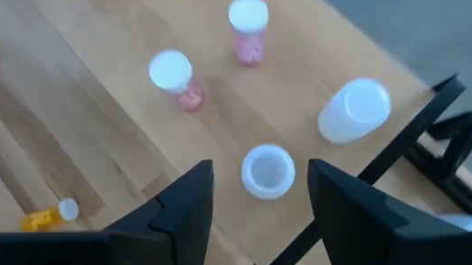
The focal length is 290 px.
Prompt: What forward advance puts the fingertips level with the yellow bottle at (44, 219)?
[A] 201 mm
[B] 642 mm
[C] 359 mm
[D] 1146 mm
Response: A

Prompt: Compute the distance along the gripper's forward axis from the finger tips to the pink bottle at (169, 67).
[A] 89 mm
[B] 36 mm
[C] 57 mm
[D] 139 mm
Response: A

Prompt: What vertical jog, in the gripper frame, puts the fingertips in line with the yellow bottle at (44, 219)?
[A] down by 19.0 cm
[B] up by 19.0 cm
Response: A

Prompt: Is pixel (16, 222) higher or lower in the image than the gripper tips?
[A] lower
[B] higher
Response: A

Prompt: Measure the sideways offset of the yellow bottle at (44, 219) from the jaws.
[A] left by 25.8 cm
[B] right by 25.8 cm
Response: A

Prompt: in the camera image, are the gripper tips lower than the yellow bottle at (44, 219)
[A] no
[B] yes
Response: A

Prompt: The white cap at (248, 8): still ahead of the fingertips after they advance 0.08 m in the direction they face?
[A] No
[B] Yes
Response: B

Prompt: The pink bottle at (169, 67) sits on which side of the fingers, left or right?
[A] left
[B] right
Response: A

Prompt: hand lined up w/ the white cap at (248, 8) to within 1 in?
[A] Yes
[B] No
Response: B

